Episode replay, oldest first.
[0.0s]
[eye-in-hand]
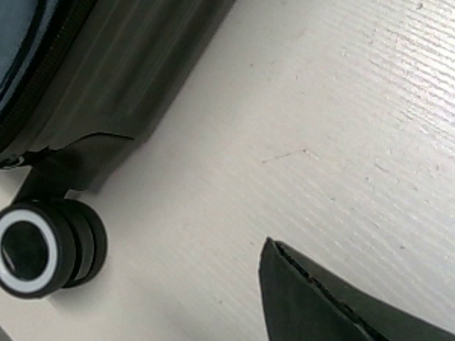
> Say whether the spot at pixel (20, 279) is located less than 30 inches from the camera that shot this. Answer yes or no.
yes
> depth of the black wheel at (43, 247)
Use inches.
about 12 inches
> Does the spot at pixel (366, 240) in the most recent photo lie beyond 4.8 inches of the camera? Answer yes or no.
yes
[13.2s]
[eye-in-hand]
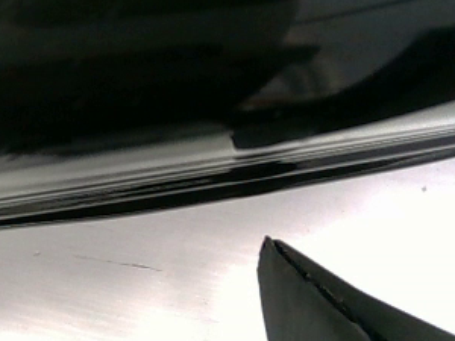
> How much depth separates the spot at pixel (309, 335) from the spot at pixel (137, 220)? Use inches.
about 6 inches
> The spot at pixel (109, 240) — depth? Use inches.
about 10 inches
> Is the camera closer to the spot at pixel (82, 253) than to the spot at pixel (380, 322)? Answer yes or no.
no
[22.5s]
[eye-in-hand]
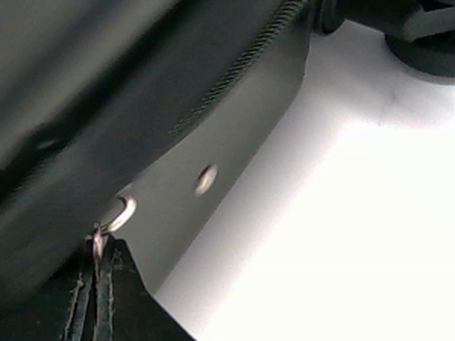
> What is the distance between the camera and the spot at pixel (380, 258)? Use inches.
about 9 inches
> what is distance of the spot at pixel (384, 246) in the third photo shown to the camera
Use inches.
about 10 inches
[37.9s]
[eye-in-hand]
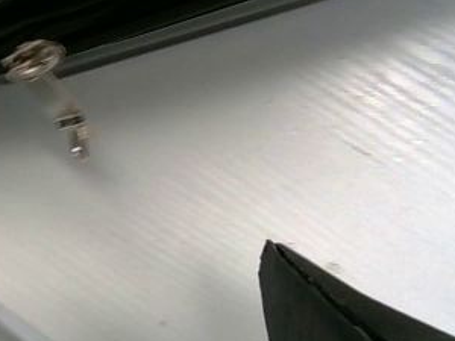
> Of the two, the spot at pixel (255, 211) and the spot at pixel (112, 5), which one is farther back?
the spot at pixel (255, 211)
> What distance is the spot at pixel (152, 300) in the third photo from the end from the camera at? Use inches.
about 10 inches
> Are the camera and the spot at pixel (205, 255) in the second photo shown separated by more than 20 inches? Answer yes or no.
no
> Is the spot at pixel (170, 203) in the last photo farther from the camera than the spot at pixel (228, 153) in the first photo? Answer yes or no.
no
